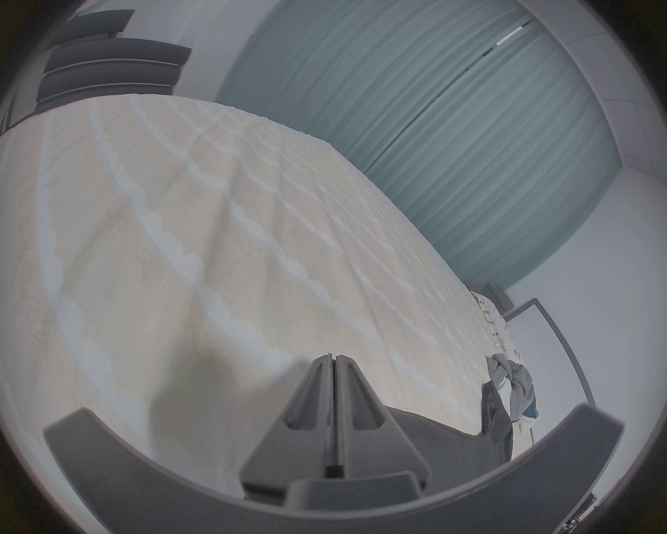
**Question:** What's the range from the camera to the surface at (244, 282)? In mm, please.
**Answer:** 122

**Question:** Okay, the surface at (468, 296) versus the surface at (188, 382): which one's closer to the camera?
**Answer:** surface at (188, 382)

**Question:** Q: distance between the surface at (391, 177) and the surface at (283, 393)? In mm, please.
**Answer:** 1390

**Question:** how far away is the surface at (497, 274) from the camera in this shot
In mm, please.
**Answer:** 1338

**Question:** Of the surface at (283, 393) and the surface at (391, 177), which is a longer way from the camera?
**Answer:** surface at (391, 177)

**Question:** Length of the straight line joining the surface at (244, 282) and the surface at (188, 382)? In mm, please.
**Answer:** 74

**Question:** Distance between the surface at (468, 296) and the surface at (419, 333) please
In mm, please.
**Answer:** 955

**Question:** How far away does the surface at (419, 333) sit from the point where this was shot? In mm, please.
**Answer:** 241

